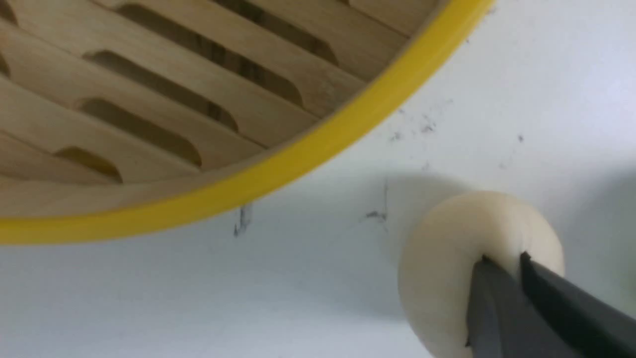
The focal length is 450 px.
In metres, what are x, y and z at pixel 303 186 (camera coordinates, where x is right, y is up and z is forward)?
(-0.008, 0.000, 0.150)

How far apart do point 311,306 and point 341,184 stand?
4.7cm

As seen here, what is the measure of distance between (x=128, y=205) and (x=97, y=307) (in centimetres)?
8.9

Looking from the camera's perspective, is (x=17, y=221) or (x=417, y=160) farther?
(x=417, y=160)

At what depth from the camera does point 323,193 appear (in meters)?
0.151

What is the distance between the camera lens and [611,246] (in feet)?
0.500

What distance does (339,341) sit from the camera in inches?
6.55

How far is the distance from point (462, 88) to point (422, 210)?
0.135 feet

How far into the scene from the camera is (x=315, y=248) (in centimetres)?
15.7

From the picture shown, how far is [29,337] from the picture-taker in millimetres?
170

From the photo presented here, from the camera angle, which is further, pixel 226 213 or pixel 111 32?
pixel 226 213

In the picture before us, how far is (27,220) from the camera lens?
0.097 m

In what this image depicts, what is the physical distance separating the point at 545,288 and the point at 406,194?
0.061 metres

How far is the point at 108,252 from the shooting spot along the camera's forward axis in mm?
159

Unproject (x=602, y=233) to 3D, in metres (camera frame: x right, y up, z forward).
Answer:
(0.092, -0.016, 0.151)

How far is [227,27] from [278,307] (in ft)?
0.319

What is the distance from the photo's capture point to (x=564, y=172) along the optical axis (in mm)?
146

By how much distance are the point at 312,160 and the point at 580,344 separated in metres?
0.060

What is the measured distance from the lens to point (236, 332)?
16.7 centimetres

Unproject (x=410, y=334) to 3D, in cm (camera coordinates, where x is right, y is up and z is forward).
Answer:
(3.0, -5.4, 16.5)

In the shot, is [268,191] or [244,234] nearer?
[268,191]
